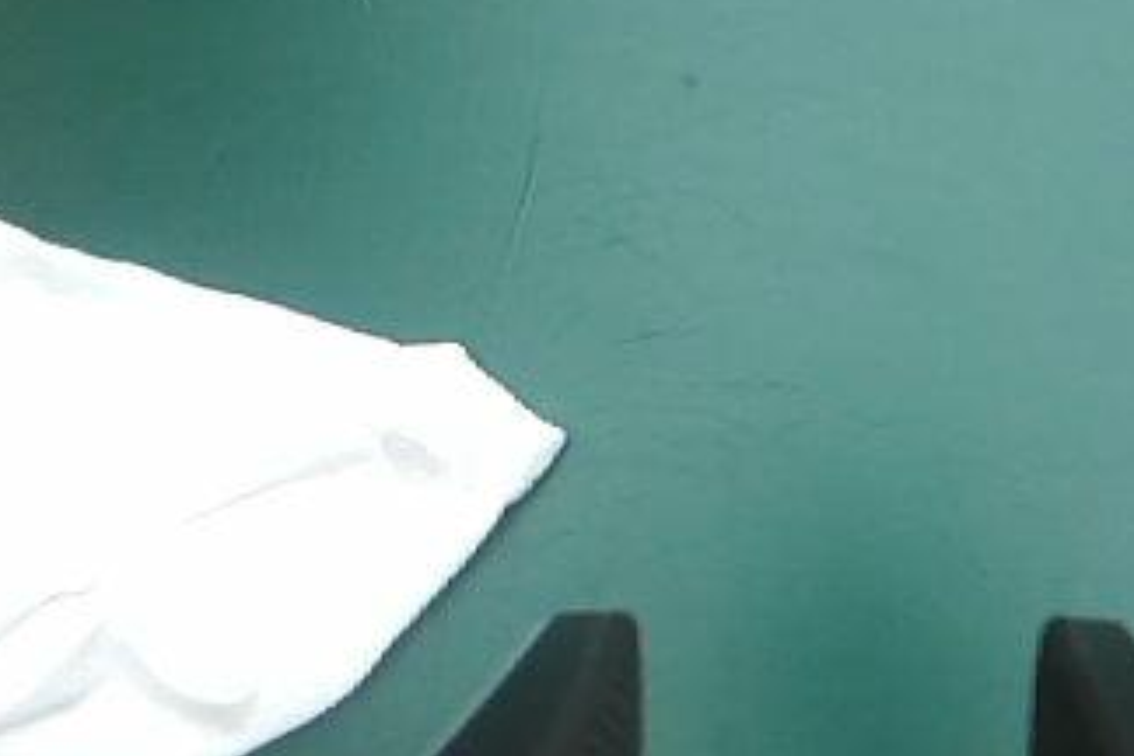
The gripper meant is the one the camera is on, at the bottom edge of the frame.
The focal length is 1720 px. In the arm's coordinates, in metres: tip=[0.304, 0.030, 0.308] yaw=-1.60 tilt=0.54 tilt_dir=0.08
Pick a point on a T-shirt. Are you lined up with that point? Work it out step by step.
T-shirt: pixel (85, 540)
Going straight down, the gripper lands at: (884, 645)
Error right in the picture: about -0.160 m
Error up in the picture: about 0.018 m
Picture right, in the arm's axes = (cos(yaw), sin(yaw)) = (cos(-1.60), sin(-1.60)) = (-0.029, -1.000)
Picture up, in the arm's axes = (-sin(yaw), cos(yaw)) = (1.000, -0.029)
Move = error right * picture right + error up * picture up = -0.160 * (-0.029, -1.000) + 0.018 * (1.000, -0.029) = (0.023, 0.159) m
Target = tip + move = (0.304, 0.030) + (0.023, 0.159) = (0.327, 0.189) m
Distance to move = sqrt(0.023^2 + 0.159^2) = 0.161 m
Lined up (within 0.02 m)? 0.161 >= 0.02, so no
